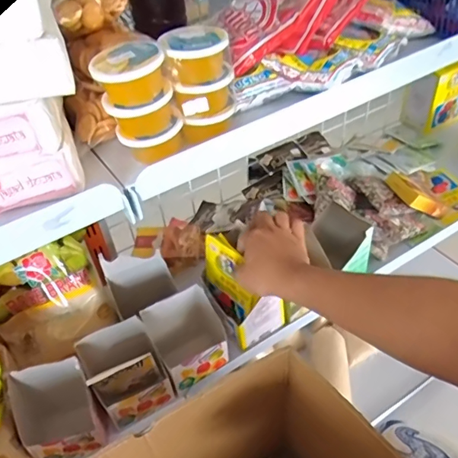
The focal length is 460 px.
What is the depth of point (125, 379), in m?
0.544
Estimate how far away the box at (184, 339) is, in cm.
62.4
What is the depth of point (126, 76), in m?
0.349
